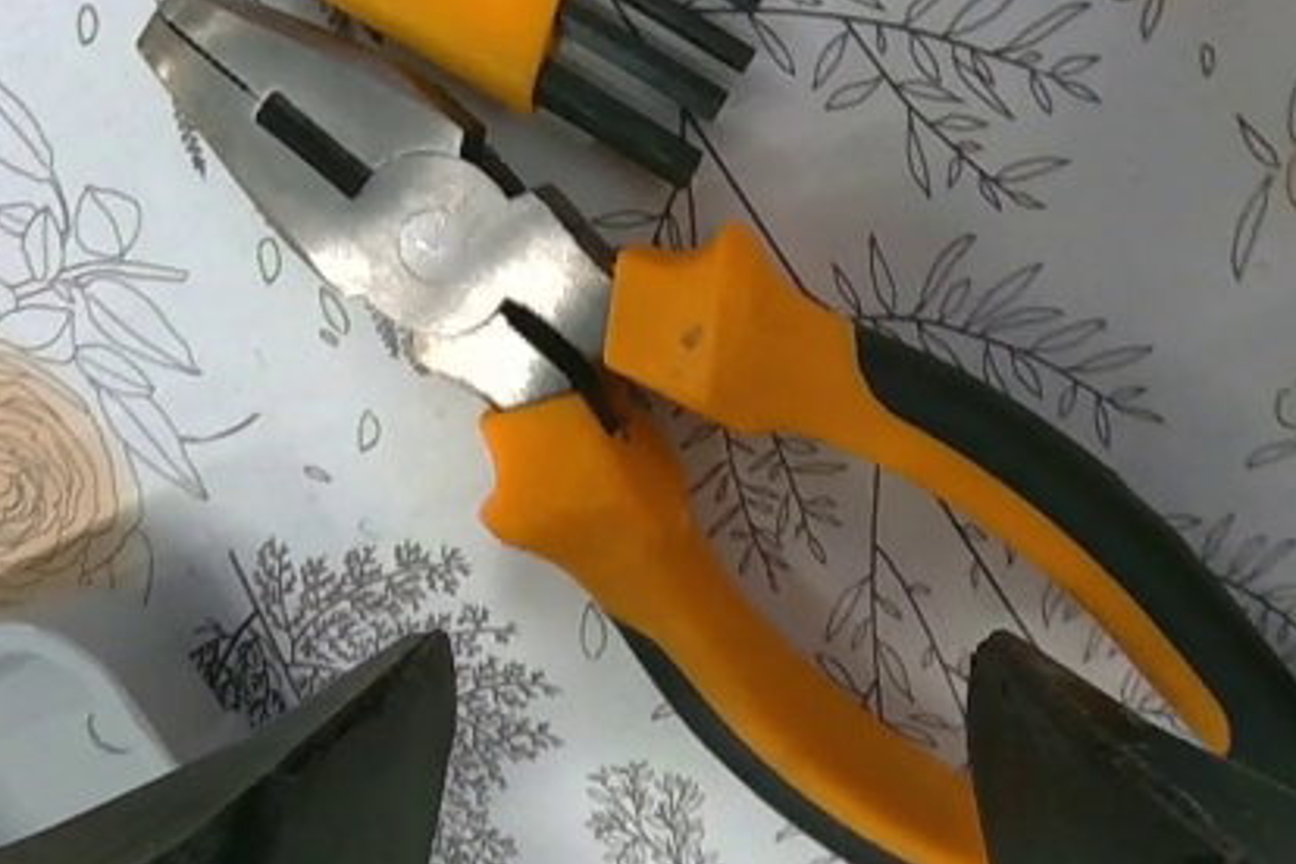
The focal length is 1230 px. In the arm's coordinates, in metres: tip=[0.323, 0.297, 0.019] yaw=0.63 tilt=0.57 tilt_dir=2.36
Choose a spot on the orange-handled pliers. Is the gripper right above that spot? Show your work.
Orange-handled pliers: at (358, 158)
Where the gripper would land: (706, 655)
Gap right in the image ≈ -0.038 m
Gap up in the image ≈ 0.058 m
Image right, in the arm's axes = (cos(yaw), sin(yaw)) = (cos(0.63), sin(0.63)) = (0.808, 0.589)
Image up, in the arm's axes = (-sin(yaw), cos(yaw)) = (-0.589, 0.808)
Move = gap right × image right + gap up × image up = -0.038 × (0.808, 0.589) + 0.058 × (-0.589, 0.808) = (-0.065, 0.024) m
Goal = tip + move = (0.323, 0.297) + (-0.065, 0.024) = (0.258, 0.321) m
Distance to move = √((-0.065)² + 0.024²) = 0.069 m
Lined up (within 0.02 m)? 0.069 ≥ 0.02, so no
